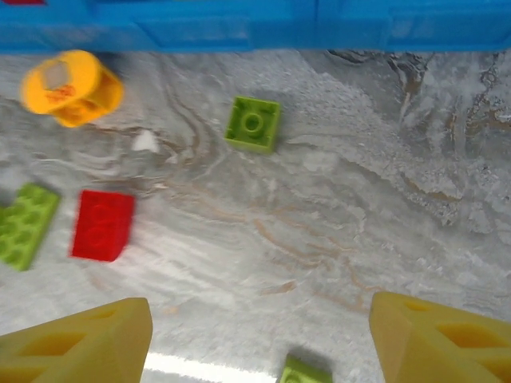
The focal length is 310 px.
**Question:** If one sentence says the bright blue plastic tray @ column 97, row 25 is not left of centre and another says the bright blue plastic tray @ column 97, row 25 is not right of centre, which sentence is correct, the first or the second? Format: JSON
**Answer:** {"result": "the second"}

**Question:** Where would you grab the bright blue plastic tray @ column 97, row 25, its right or left side, to pull it in toward the middle of the image? Format: JSON
**Answer:** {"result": "right"}

